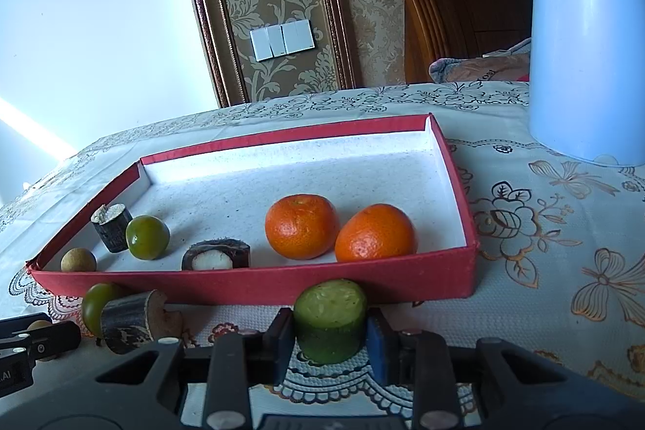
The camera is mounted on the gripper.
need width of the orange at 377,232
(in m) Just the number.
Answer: 0.038
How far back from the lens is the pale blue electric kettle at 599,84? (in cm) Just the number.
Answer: 23.3
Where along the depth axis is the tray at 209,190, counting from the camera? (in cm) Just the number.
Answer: 33.3
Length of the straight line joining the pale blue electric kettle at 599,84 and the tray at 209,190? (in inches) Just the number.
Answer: 14.7
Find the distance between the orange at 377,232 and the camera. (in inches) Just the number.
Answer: 6.7
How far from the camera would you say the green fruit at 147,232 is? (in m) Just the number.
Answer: 0.240
